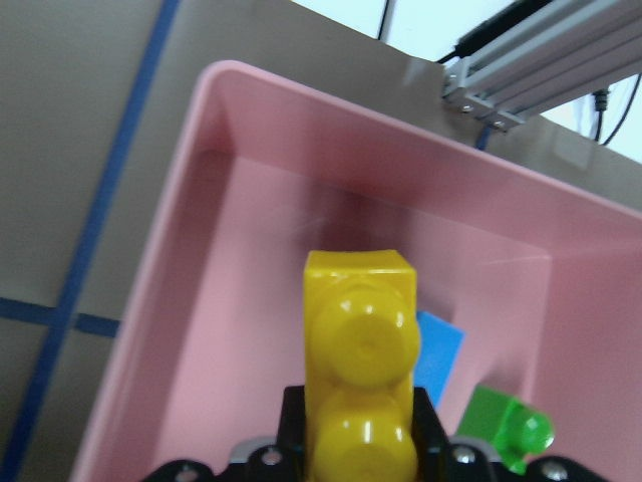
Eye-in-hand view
**In this image, is pixel (164, 31) over 500 mm away from the camera? Return a boolean.**
false

**Please report the distance between the lens and pixel (214, 41). Report lengths in millimeters. Reply in plain English.**
Measured from the camera, pixel (214, 41) is 262 mm away.

**Camera-to-pixel (231, 468) range in millimeters? Reply in plain English.**
The estimated depth of pixel (231, 468) from the camera is 113 mm.

**Checking: how far is pixel (62, 142) from my camera right now in millimeters? Reply in plain English.**
The depth at pixel (62, 142) is 242 mm.

